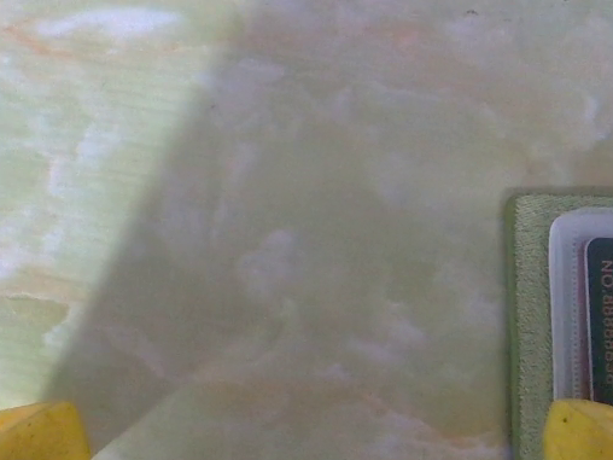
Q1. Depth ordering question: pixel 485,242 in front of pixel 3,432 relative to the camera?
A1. No.

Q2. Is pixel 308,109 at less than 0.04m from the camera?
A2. No.

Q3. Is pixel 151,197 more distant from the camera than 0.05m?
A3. Yes.

